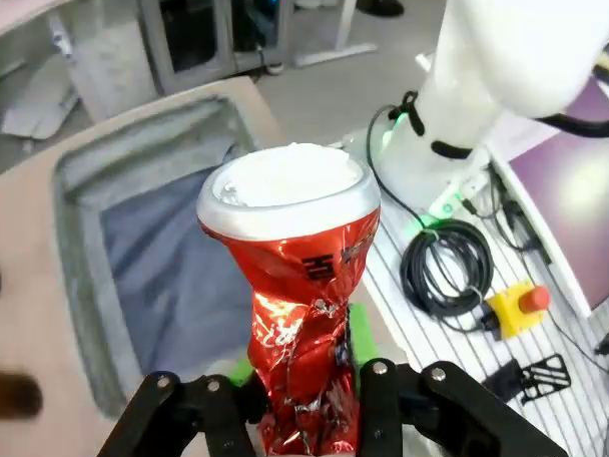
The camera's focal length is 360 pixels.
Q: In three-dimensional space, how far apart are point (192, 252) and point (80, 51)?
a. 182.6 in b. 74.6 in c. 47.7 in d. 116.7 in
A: c. 47.7 in
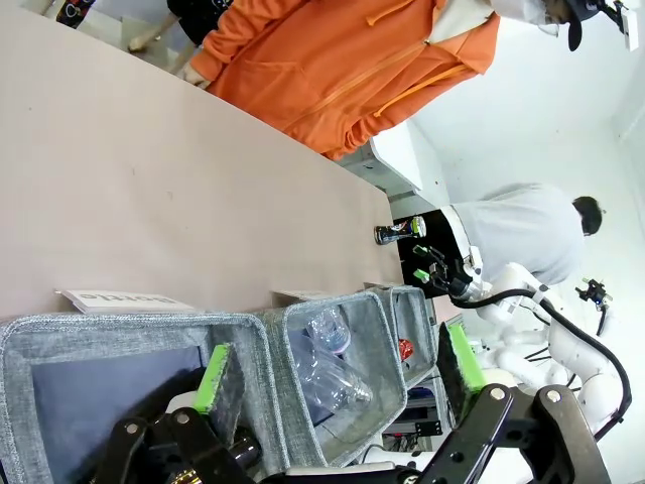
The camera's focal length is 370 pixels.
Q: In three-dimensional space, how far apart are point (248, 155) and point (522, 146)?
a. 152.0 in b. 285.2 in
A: a. 152.0 in
